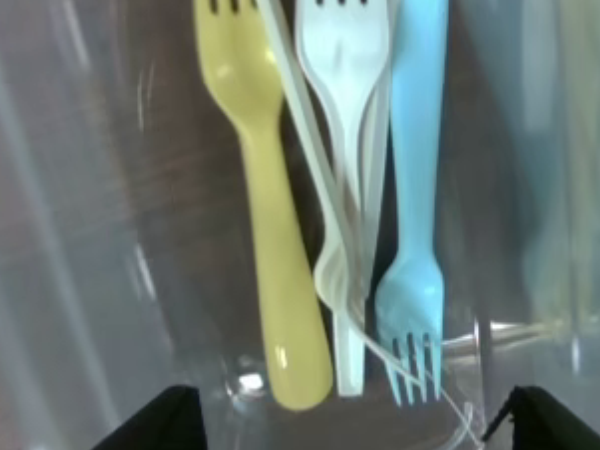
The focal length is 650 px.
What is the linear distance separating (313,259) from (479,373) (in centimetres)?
8.6

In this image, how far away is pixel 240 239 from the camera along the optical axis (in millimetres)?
221

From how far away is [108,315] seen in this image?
224 millimetres

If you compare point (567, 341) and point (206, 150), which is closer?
point (206, 150)

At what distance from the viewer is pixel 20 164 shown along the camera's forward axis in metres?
0.20

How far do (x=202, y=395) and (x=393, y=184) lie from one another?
0.335 feet

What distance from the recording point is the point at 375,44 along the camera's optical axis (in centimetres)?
19.2

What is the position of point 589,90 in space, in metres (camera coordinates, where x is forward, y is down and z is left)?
(0.215, -0.047, -0.101)

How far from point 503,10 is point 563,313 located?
12.0 centimetres

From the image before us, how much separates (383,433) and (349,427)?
0.01 metres

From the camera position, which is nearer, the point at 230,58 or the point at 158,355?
the point at 230,58

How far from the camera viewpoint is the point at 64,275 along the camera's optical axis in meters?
0.22

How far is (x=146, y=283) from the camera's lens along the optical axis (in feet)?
0.73

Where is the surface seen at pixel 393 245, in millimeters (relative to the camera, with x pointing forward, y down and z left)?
(226, 7, -33)

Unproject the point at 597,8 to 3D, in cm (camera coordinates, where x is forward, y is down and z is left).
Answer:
(20.5, -7.3, -10.0)

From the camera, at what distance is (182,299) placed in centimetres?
22.6

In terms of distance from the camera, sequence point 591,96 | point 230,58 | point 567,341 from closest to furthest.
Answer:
point 230,58 < point 591,96 < point 567,341

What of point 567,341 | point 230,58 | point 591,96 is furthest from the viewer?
point 567,341

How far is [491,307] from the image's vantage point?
9.49 inches

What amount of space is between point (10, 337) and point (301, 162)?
11.1 cm

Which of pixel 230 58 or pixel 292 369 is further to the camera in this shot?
pixel 292 369

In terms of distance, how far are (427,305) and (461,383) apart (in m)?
0.04

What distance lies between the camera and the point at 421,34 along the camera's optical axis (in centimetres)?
19.5
